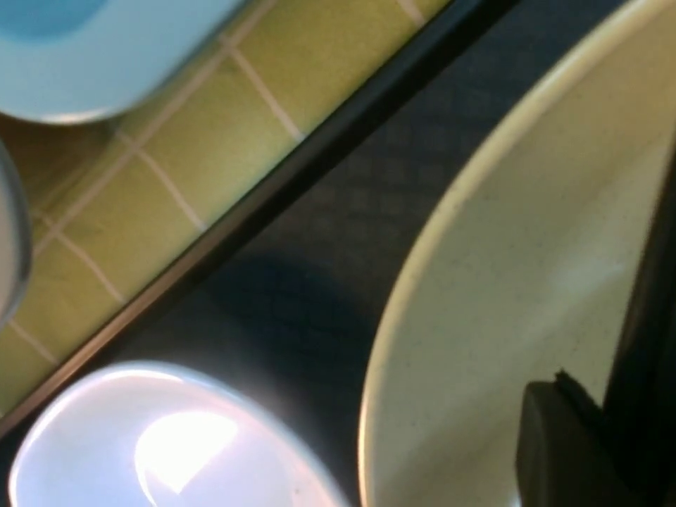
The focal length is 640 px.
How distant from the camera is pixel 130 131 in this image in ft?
0.677

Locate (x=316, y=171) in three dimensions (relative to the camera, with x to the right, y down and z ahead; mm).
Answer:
(-6, -24, 190)

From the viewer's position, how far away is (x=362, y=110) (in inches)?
7.04

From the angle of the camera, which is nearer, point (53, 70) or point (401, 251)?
point (53, 70)

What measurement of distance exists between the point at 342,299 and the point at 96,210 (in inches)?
3.55

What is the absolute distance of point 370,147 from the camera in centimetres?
18.2

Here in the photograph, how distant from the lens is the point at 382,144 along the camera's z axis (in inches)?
7.09

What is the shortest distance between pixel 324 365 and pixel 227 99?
90mm

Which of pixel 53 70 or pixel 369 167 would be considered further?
pixel 369 167

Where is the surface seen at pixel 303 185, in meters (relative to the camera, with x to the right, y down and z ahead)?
(-0.010, -0.020, 0.193)

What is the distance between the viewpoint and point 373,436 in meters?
0.133

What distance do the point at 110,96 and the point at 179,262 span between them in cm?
11.2

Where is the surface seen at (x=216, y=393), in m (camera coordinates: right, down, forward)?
(-0.039, 0.045, 0.208)

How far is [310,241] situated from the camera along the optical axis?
198 millimetres

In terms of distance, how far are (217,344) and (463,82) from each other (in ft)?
0.397

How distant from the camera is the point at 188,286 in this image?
0.221 metres

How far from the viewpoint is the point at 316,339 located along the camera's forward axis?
21.1 centimetres

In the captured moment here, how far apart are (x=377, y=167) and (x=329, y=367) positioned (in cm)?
7.1

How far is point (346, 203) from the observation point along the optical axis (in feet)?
0.624

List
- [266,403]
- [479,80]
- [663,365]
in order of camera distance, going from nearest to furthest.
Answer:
[663,365]
[479,80]
[266,403]

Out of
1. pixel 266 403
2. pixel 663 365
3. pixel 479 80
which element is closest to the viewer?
pixel 663 365

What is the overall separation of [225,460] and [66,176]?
11.3 cm

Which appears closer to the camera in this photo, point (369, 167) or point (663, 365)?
point (663, 365)
